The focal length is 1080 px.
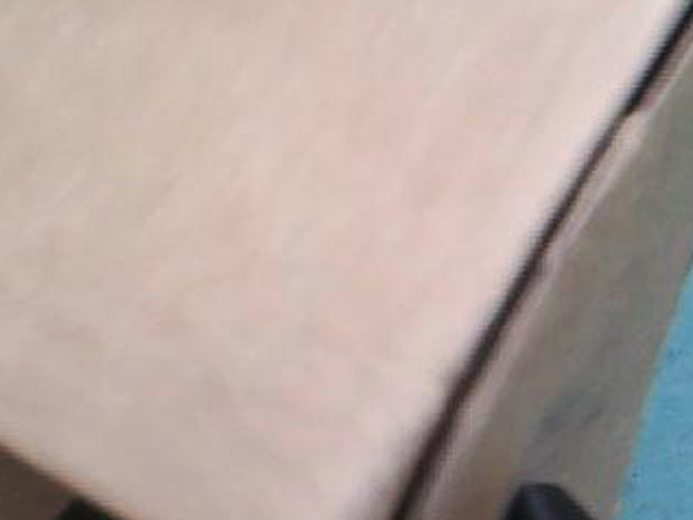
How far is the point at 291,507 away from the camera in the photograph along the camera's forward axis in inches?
2.84

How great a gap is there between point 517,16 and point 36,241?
1.76 inches

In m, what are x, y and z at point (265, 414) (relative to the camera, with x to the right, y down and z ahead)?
(-0.006, 0.011, 0.075)

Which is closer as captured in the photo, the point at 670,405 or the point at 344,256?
the point at 344,256

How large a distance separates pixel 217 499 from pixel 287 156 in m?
0.029

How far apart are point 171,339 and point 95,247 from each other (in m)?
0.011

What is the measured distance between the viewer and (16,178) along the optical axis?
90 mm

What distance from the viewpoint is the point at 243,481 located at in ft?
0.239

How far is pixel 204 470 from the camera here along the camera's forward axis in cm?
7.3

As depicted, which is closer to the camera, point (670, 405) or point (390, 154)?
point (390, 154)

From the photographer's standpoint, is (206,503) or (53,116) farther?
(53,116)

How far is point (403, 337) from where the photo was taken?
0.257 ft

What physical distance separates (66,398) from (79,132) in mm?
26

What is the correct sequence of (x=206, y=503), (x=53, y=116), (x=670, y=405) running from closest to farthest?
(x=206, y=503) < (x=53, y=116) < (x=670, y=405)

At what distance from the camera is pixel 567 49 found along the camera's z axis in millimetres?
91

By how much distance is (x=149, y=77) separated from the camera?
0.094m

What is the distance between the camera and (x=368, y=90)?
0.296 ft

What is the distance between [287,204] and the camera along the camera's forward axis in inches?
3.31

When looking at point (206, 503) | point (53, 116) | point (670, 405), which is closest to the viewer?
point (206, 503)

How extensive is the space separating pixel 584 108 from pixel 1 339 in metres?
0.049

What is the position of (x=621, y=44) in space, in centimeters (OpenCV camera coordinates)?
(2.3, -1.8, 9.1)

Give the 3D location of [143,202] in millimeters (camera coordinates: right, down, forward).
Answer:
(-16, -5, 85)

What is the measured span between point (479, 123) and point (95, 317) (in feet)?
0.112
